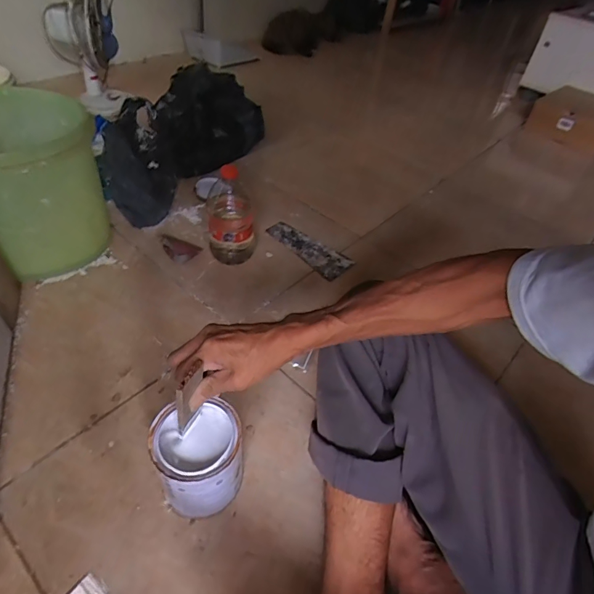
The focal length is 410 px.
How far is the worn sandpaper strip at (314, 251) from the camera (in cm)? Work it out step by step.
Opposite edges: (266, 229), (344, 272)
Actual size: about 19.5 cm
Size in the image = sqrt((344 - 266)^2 + (272 - 229)^2) = 89 px
Depth = focal length * actual size / size in the image = 410 * 19.5 / 89 = 89.8 cm
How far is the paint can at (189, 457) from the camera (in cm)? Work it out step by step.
Opposite edges: (208, 399), (208, 517)
Actual size: about 14.6 cm
Size in the image = 517 - 399 = 118 px
Depth = focal length * actual size / size in the image = 410 * 14.6 / 118 = 50.7 cm
